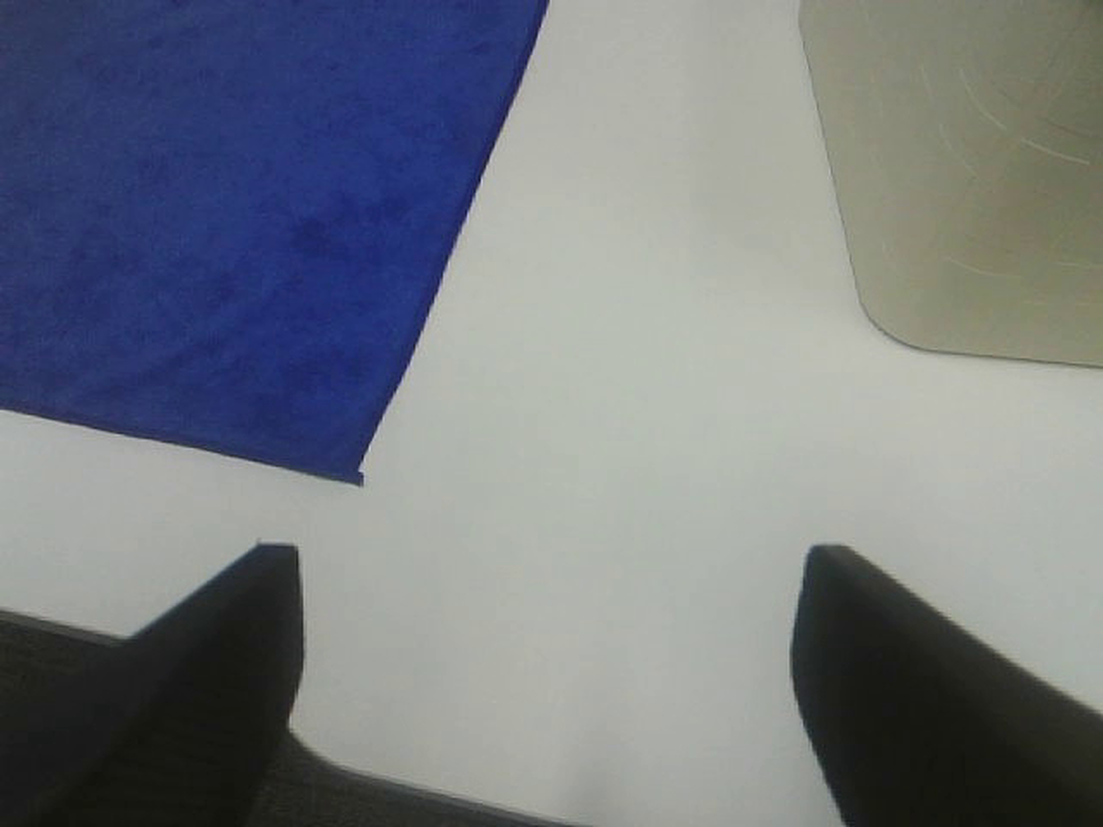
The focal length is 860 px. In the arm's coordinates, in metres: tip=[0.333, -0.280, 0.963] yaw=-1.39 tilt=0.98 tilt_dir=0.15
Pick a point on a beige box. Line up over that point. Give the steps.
Beige box: pixel (965, 173)
Where the gripper would land: below the picture
Gap right in the picture ≈ 0.161 m
Gap up in the picture ≈ 0.203 m
Picture right, in the arm's axes = (cos(yaw), sin(yaw)) = (cos(-1.39), sin(-1.39)) = (0.180, -0.984)
Picture up, in the arm's axes = (-sin(yaw), cos(yaw)) = (0.984, 0.180)
Move = gap right × picture right + gap up × picture up = 0.161 × (0.180, -0.984) + 0.203 × (0.984, 0.180) = (0.229, -0.122) m
Goal = tip + move = (0.333, -0.280) + (0.229, -0.122) = (0.562, -0.402) m
Distance to move = √(0.229² + (-0.122)²) = 0.259 m
Lined up before moving (within 0.02 m)? 0.259 ≥ 0.02, so no
